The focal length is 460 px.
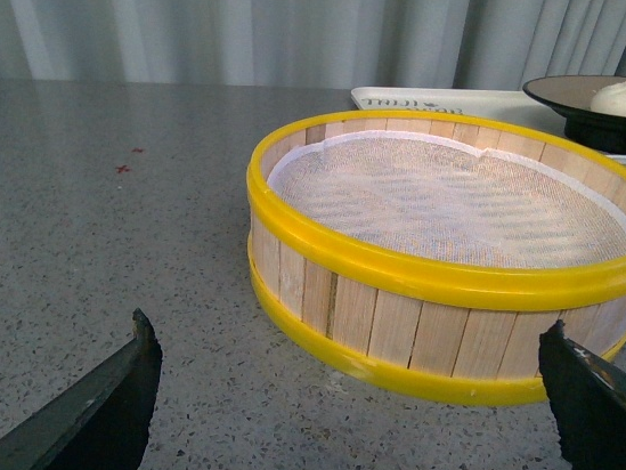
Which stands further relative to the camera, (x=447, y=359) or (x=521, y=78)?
(x=521, y=78)

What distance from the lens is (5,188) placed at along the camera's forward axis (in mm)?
356

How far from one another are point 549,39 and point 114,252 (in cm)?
69.3

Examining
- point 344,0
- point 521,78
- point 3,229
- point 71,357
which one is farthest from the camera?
point 521,78

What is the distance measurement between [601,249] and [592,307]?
0.095 meters

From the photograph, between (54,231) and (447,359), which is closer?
(447,359)

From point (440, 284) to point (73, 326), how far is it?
0.178 m

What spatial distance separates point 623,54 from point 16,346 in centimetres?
89.0

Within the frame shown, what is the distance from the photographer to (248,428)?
0.584ft

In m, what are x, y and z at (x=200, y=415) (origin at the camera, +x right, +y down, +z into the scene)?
(-0.046, 0.074, 0.182)

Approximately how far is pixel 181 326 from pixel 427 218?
0.517ft

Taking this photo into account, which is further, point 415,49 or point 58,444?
point 415,49

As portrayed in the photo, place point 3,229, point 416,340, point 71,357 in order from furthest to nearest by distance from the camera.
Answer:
point 3,229 > point 71,357 > point 416,340

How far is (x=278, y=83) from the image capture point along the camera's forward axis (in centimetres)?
73.3

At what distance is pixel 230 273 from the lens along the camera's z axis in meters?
0.270

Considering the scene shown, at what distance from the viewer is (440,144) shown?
35.6cm

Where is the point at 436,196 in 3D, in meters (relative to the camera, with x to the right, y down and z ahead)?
(0.084, -0.026, 0.312)

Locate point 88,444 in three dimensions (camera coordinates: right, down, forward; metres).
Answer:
(-0.035, 0.033, 0.070)

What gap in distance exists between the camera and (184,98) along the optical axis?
630 millimetres

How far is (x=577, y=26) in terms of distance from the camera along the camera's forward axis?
67.6cm

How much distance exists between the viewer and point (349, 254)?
0.180 metres

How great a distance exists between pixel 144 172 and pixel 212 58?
14.92 inches

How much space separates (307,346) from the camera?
0.700ft
